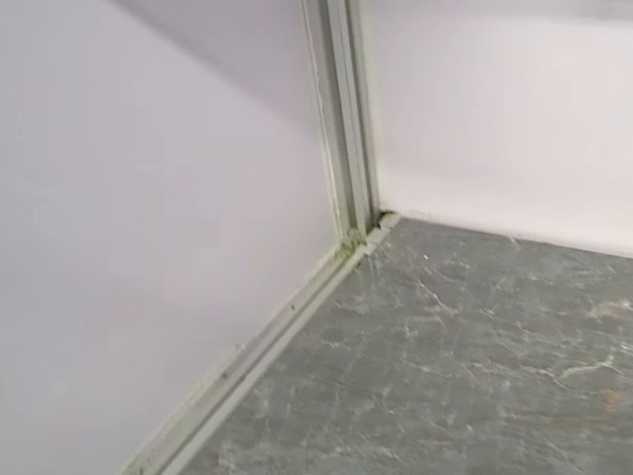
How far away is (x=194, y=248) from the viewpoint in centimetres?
43.3

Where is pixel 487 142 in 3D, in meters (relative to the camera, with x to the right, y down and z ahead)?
(0.151, -0.077, 0.493)

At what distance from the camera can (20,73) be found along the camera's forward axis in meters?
0.332

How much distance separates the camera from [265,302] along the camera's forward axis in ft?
1.638

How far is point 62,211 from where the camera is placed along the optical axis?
0.356 m

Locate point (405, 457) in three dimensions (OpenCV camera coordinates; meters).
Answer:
(0.053, 0.118, 0.325)

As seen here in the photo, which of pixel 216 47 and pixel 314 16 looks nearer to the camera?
pixel 216 47

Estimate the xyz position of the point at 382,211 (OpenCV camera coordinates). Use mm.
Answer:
(71, -23, 584)

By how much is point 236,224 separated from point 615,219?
30.7 cm

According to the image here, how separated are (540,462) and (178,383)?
254mm

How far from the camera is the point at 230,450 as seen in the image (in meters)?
0.356

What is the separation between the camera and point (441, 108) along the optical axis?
50.5cm

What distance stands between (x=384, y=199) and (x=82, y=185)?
0.949 feet

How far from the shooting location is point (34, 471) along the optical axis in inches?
14.07

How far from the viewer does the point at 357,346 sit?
0.410 m

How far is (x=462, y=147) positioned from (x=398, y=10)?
0.384 feet

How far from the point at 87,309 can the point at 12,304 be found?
0.135ft

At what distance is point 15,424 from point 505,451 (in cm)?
26.5

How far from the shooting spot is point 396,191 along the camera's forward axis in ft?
1.857

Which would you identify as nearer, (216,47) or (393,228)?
(216,47)
